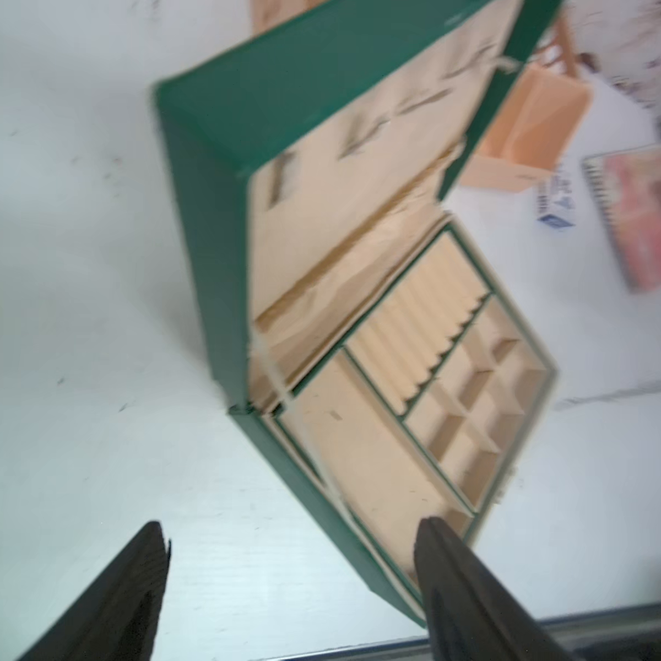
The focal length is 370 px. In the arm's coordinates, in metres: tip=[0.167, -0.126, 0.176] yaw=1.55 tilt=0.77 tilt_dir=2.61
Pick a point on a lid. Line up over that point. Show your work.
Lid: pixel (319, 163)
Going straight down, the gripper lands at: (188, 452)
Gap right in the picture ≈ 0.017 m
Gap up in the picture ≈ 0.111 m
Picture right, in the arm's axes = (cos(yaw), sin(yaw)) = (cos(1.55), sin(1.55)) = (0.021, 1.000)
Picture up, in the arm's axes = (-sin(yaw), cos(yaw)) = (-1.000, 0.021)
Move = gap right × picture right + gap up × picture up = 0.017 × (0.021, 1.000) + 0.111 × (-1.000, 0.021) = (-0.111, 0.019) m
Target = tip + move = (0.167, -0.126) + (-0.111, 0.019) = (0.056, -0.107) m
Length of the move = √((-0.111)² + 0.019²) = 0.113 m
Lined up already (within 0.02 m)? 0.113 ≥ 0.02, so no
